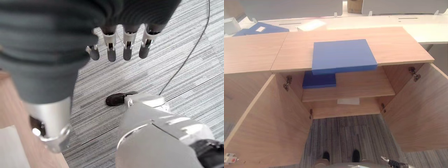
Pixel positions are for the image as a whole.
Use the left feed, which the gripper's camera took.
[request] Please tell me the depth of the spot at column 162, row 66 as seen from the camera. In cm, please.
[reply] 59.2 cm
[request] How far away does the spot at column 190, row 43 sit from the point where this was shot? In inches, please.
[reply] 23.1 in
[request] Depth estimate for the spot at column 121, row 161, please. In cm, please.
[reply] 14.9 cm
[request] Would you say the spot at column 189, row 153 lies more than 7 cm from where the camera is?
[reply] yes
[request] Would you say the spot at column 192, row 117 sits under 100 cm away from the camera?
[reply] yes
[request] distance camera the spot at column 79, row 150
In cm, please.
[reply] 58.9 cm
